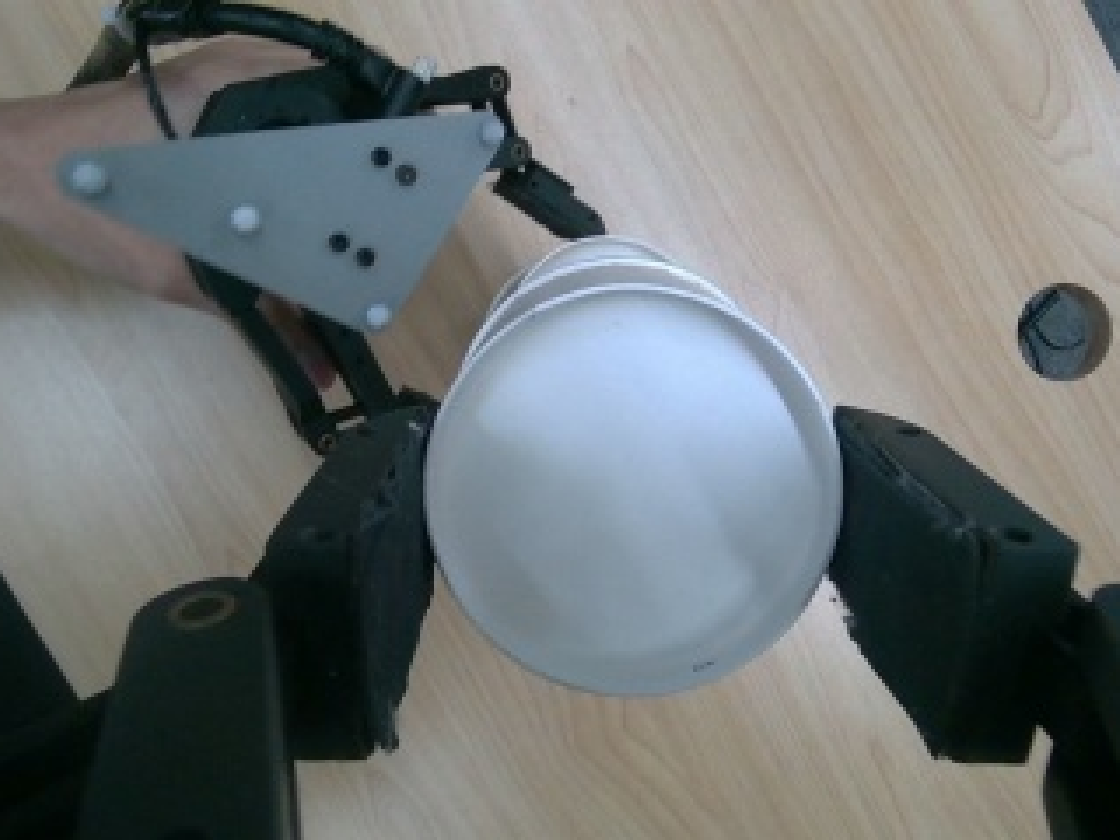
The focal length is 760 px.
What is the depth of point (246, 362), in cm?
36.3
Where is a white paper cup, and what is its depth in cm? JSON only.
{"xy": [631, 470], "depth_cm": 9.1}
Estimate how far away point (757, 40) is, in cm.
36.5
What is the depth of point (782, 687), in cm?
38.1
